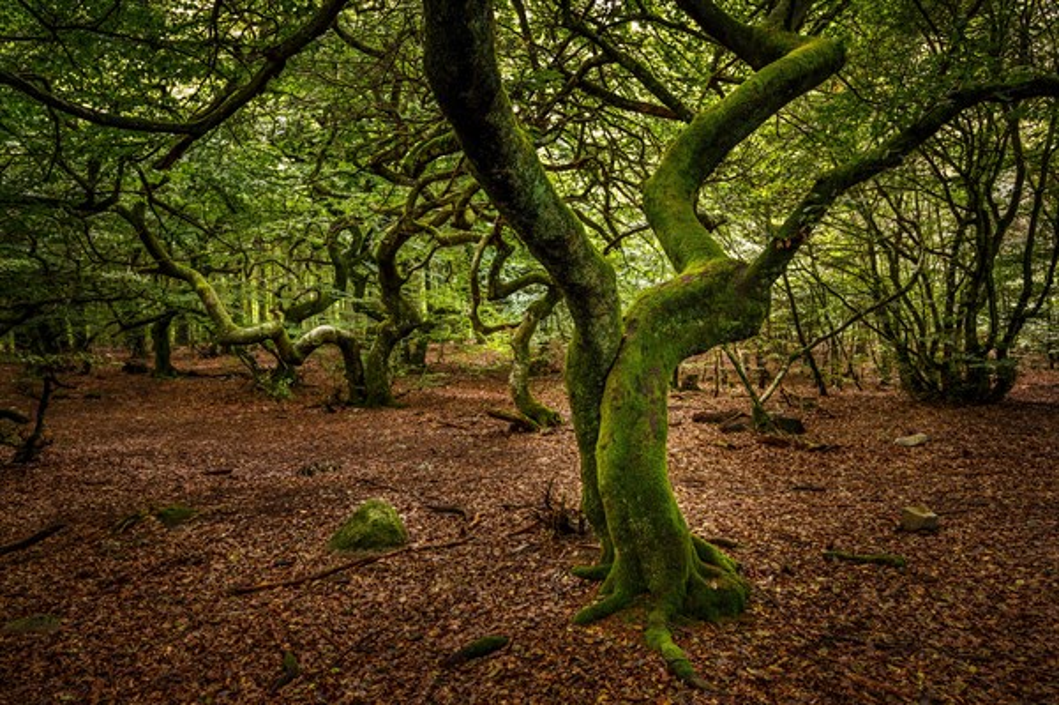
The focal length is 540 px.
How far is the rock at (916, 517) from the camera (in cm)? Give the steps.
Opposite edges: (898, 518), (939, 518)
Actual size ≈ 38.3 cm
Size in pixels = 939 − 898 = 41 px
Distance from the camera = focal length × actual size ÷ size in pixels = 540 × 38.3 ÷ 41 = 504.4 cm
